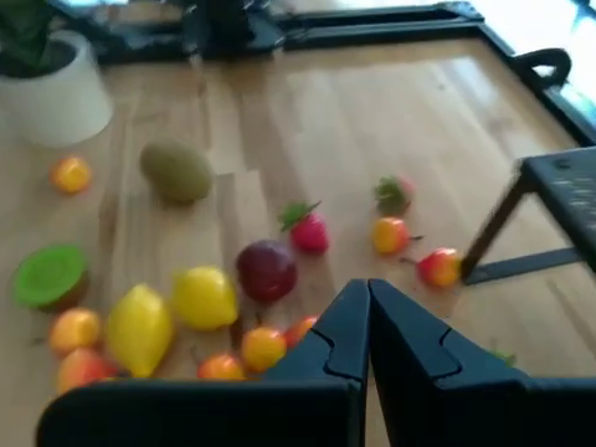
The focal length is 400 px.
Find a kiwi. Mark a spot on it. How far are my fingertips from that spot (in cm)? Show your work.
Where the fingertips would meet: at (374, 292), depth ≈ 10.9 cm
Kiwi: at (178, 173), depth ≈ 34.8 cm
Ahead = object depth − fingertip depth = 34.8 − 10.9 = 23.9 cm
Right of the fingertips ≈ -14.7 cm
Down from the fingertips ≈ -6.3 cm
Straight-line distance = √(ahead² + right² + down²) = √(23.9² + (-14.7)² + (-6.3)²) = 28.8 cm
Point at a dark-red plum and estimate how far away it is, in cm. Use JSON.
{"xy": [265, 270], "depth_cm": 29.2}
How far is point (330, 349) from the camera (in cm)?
6.6
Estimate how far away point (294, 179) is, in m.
0.40
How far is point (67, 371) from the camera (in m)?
0.25
